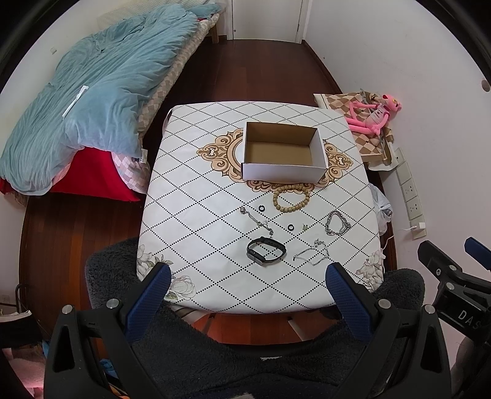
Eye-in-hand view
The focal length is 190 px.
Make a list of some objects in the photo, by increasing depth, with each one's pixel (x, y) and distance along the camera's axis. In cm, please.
- black fitness tracker: [252, 254], 34.0 cm
- wooden bead bracelet: [284, 188], 41.4 cm
- white cardboard box: [280, 153], 45.3 cm
- bed: [91, 171], 51.1 cm
- pink panther plush toy: [387, 106], 62.5 cm
- white power outlet: [399, 156], 67.3 cm
- white plastic bag: [383, 209], 69.4 cm

